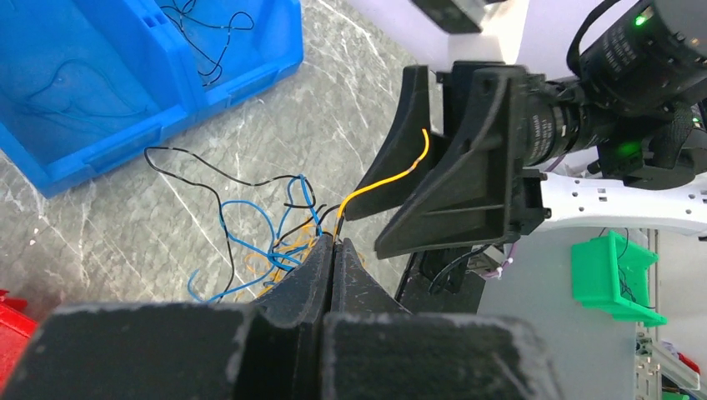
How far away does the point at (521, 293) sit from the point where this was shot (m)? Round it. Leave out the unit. 0.57
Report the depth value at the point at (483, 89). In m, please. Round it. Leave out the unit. 0.19
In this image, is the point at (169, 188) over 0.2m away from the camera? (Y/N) Y
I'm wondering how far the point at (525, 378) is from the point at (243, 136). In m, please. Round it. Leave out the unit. 0.45
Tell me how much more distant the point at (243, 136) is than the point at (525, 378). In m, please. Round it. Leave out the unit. 0.41
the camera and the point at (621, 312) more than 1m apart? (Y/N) N
